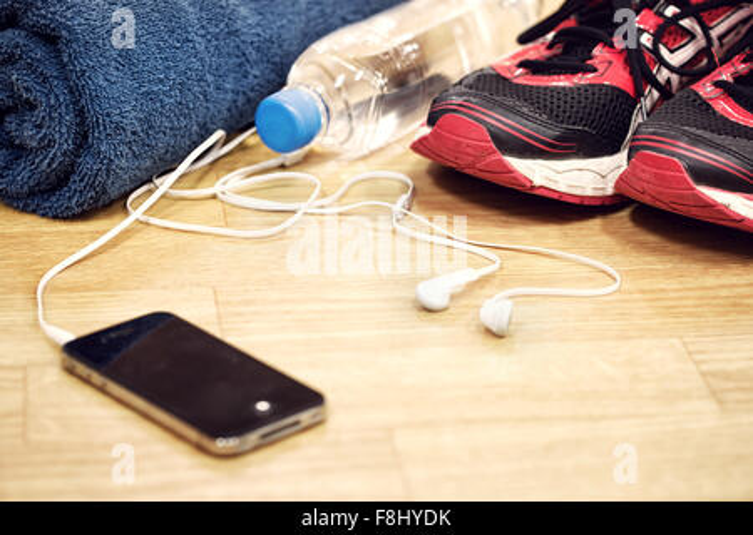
i need the depth for the blue cap of bottle located at (x=288, y=119)
Round it. Spell it out.
Twenty-four inches.
i need the depth for the white earphone cable located at (x=298, y=209)
Round it. Spell it out.
Twenty-five inches.
i need the depth for the shoe sole located at (x=519, y=173)
Round it. Spell it out.
Twenty-four inches.
i need the depth for the black smartphone
Round it. Spell it out.
Twenty inches.
